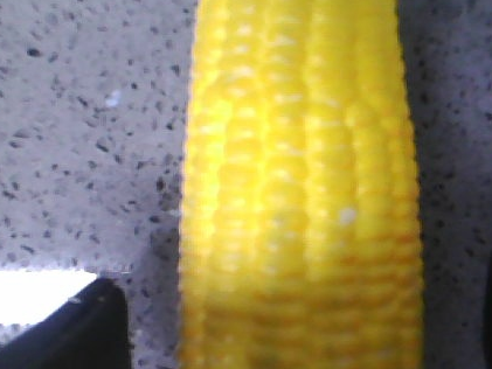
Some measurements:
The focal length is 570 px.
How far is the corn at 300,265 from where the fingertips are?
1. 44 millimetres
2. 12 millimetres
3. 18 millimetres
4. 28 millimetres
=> 4.
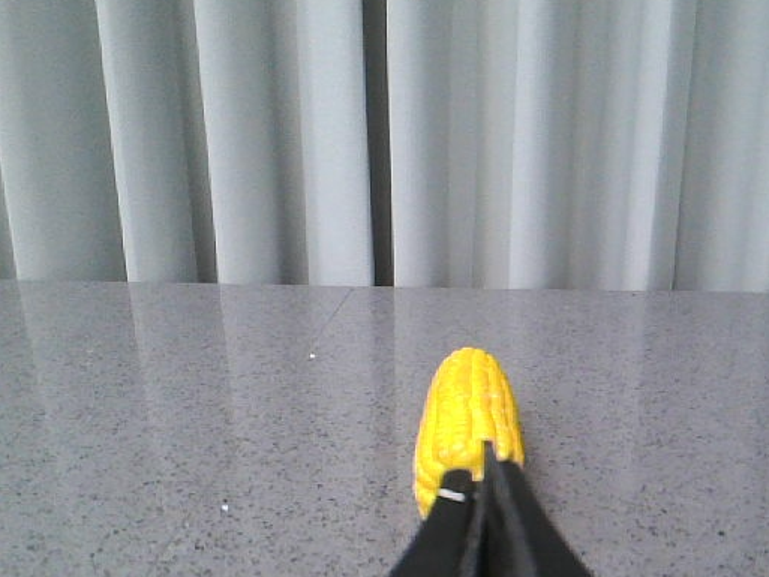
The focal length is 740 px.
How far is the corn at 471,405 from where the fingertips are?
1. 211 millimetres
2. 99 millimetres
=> 1.
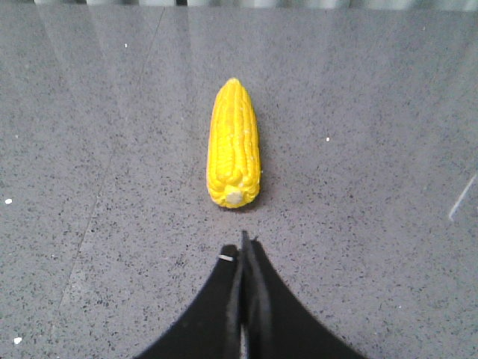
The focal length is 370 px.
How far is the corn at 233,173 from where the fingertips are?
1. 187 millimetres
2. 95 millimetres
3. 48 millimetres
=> 1.
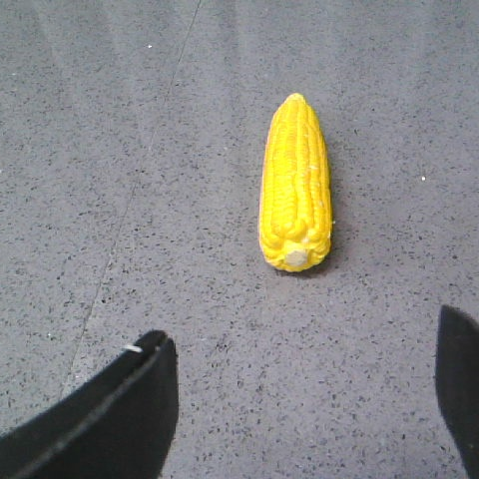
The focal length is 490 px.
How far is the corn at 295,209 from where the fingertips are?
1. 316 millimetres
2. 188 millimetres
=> 2.
